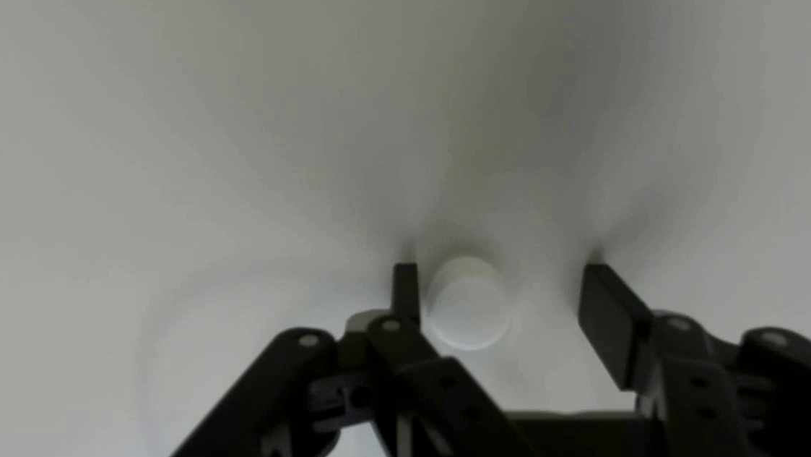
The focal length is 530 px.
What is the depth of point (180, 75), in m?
0.15
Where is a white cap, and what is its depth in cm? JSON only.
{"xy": [469, 309], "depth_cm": 16.5}
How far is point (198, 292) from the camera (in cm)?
17.2
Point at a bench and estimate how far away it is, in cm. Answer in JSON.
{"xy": [84, 186], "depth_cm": 16.3}
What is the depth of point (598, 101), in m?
0.15
